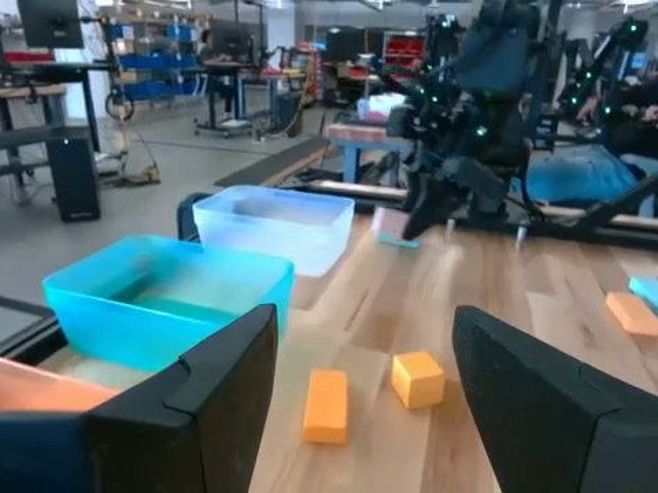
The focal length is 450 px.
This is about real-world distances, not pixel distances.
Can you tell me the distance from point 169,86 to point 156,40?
1.480ft

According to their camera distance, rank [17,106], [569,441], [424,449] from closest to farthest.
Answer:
[569,441]
[424,449]
[17,106]

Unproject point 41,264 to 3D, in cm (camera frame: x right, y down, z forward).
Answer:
(-163.9, 10.6, 253.1)

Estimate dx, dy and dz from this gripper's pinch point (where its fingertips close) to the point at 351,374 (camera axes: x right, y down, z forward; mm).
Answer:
(8, 88, 266)

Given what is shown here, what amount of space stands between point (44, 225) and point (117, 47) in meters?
2.21

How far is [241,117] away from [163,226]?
242.4 cm

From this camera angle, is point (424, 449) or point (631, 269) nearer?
point (424, 449)

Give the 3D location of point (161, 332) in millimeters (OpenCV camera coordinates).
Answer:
(-126, 65, 334)

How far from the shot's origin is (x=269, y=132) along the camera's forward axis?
5113 millimetres

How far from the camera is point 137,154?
4344mm

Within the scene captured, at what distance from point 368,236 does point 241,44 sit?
4.46 metres

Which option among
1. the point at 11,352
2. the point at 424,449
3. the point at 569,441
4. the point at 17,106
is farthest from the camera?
the point at 17,106

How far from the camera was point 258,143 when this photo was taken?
15.900 feet

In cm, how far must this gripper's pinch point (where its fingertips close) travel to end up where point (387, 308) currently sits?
37.2

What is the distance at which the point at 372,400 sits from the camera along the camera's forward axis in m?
0.35

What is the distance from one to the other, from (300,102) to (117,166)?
1991mm

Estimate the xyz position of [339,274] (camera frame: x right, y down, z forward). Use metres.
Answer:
(0.013, 0.035, 0.547)

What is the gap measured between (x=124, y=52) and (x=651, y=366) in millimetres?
5070

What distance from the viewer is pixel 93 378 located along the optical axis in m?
0.36

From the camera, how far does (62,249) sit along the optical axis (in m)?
2.73

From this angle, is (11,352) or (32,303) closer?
(11,352)

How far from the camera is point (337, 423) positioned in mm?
302

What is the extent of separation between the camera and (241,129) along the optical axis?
16.820 feet

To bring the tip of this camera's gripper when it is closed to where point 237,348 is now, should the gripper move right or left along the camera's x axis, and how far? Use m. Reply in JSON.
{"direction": "left", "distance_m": 0.027}

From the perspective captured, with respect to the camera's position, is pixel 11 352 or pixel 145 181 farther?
pixel 145 181

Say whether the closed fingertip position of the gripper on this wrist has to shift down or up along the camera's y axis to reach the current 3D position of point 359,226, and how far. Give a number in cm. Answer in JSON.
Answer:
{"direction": "up", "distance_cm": 5.1}

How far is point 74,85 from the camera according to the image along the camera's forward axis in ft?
12.69
